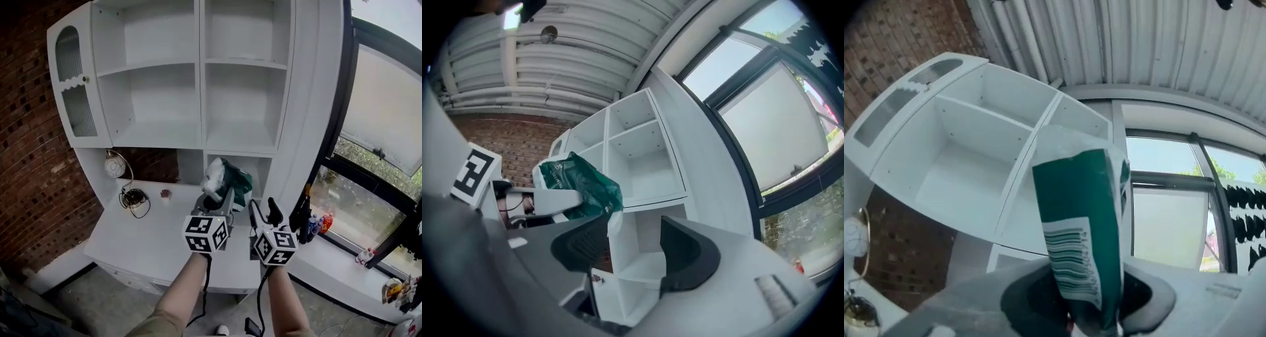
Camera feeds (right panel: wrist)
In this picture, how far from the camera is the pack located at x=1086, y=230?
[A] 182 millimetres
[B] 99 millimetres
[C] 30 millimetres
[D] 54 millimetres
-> [D]
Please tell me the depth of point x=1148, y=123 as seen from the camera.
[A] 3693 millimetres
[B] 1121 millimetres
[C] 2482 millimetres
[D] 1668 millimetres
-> [B]
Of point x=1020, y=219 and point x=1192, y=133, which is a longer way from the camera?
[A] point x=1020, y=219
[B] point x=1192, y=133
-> [B]
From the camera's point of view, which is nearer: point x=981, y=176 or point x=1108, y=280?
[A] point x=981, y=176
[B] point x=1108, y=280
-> [B]
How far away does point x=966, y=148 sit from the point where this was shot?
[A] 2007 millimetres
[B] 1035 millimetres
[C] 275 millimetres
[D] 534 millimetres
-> [D]
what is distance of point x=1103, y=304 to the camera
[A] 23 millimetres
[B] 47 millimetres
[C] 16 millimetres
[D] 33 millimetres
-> [B]
